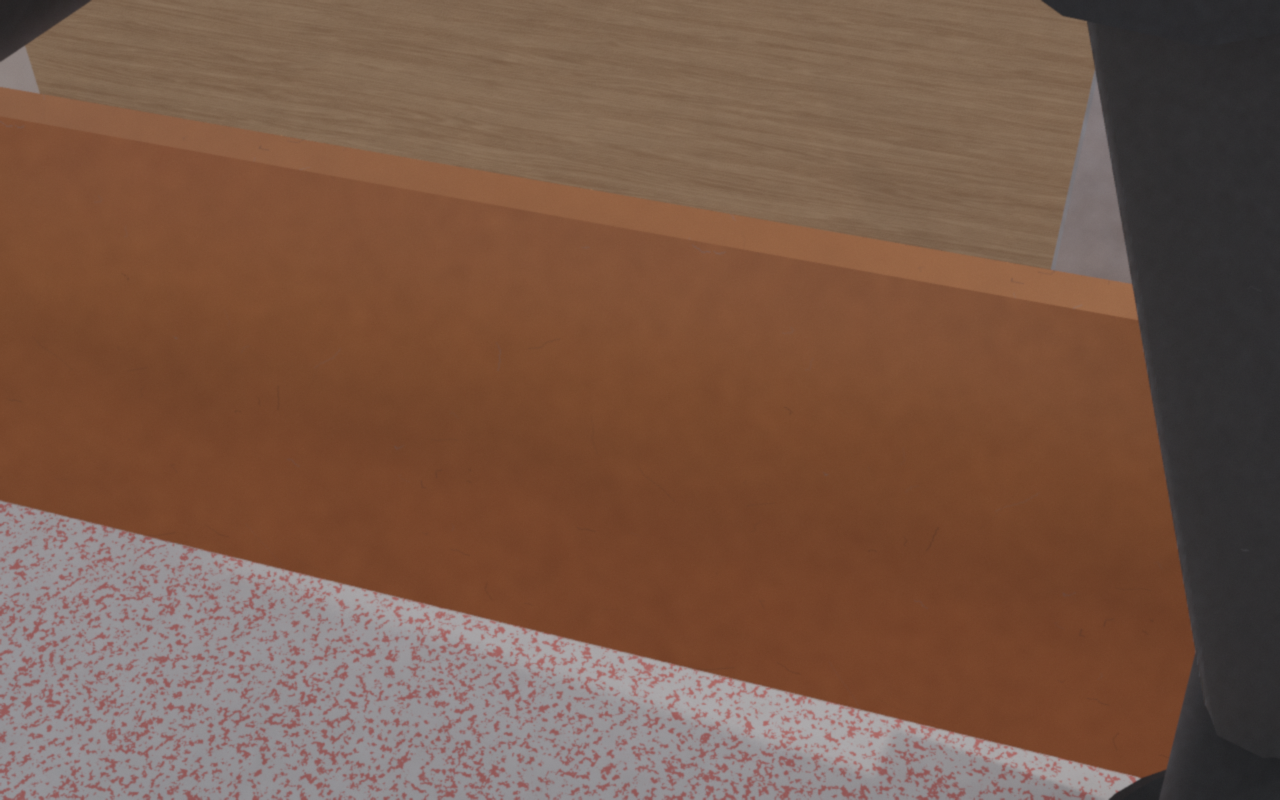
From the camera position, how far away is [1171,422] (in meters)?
0.317

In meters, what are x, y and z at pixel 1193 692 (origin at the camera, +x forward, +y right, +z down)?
(0.403, 0.145, 0.077)

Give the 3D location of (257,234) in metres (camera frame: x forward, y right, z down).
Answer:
(0.634, -0.158, -0.068)

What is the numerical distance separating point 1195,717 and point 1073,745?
1.035 ft

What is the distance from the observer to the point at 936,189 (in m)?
2.269

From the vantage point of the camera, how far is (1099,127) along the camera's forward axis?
1.397 meters

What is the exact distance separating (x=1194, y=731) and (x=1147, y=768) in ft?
1.065

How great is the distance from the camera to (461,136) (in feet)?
7.815

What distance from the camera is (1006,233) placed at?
2.188 metres

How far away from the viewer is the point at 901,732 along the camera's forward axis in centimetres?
54.1

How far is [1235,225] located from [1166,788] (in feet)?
0.573

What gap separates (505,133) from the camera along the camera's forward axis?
238.7cm

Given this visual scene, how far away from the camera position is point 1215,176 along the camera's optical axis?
0.266m

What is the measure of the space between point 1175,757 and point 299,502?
18.42 inches

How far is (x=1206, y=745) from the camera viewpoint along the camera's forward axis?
372 mm

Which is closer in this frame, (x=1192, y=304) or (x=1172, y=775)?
(x=1192, y=304)

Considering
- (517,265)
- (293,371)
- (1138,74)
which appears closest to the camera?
(1138,74)

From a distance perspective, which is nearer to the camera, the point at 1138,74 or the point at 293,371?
the point at 1138,74

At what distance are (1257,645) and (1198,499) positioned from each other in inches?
1.46

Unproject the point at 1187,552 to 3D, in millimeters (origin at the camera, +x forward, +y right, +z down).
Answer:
(339, 121, 34)

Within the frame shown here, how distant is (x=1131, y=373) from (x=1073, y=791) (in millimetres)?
147

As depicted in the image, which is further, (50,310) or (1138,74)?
(50,310)

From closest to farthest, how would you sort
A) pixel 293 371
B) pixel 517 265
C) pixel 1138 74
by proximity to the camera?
1. pixel 1138 74
2. pixel 517 265
3. pixel 293 371
